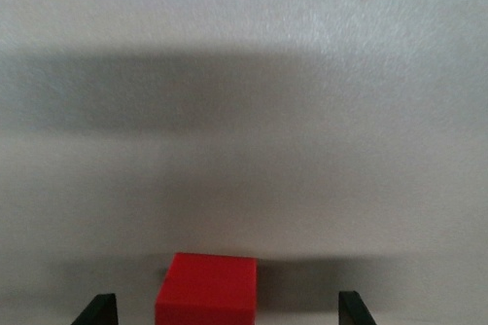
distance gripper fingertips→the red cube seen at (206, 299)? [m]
0.029 meters
